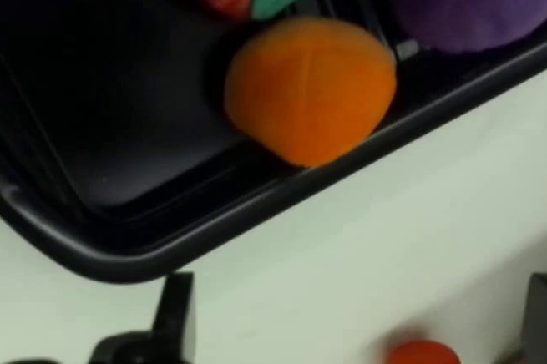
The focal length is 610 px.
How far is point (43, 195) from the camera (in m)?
0.210
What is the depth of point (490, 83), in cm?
24.4
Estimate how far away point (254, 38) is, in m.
0.217
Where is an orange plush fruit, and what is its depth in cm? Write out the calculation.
Pixel: (312, 72)
Edges: (248, 42), (373, 129)
Size in the image = √((373 - 248)² + (129 - 42)²) = 152 px
Real size ≈ 5.3 cm
Distance = focal length × real size / size in the image = 610 × 5.3 / 152 = 21.3 cm
